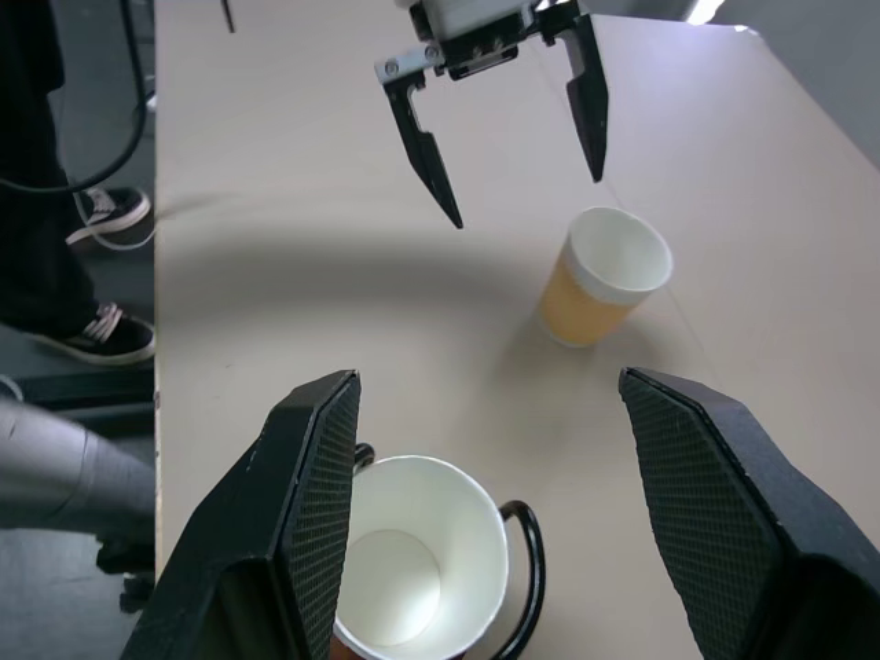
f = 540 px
Question: Width of the tan paper cup at (615,260) please. [cm] Roughly is fine.
Answer: 7

Question: how long the tan paper cup at (615,260) is? [cm] Roughly is fine.
Answer: 10

Question: What distance is the tan paper cup at (615,260) from the camera at? [cm] Roughly is fine.
Answer: 40

